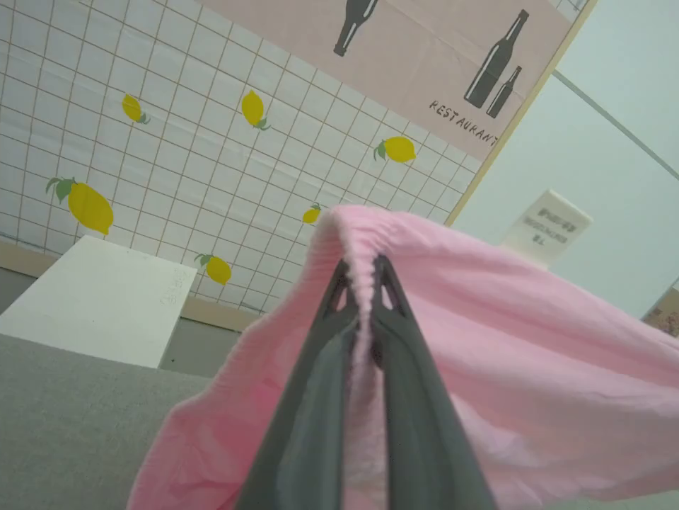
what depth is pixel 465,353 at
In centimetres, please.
Approx. 15.7 centimetres.
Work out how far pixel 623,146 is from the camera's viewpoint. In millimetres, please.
Approx. 942 millimetres.
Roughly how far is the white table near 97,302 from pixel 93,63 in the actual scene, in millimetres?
Approx. 382 millimetres.
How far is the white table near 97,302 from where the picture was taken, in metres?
Approx. 0.577 metres.
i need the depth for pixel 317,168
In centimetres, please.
Approx. 67.7 centimetres.
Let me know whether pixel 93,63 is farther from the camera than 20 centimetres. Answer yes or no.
Yes.
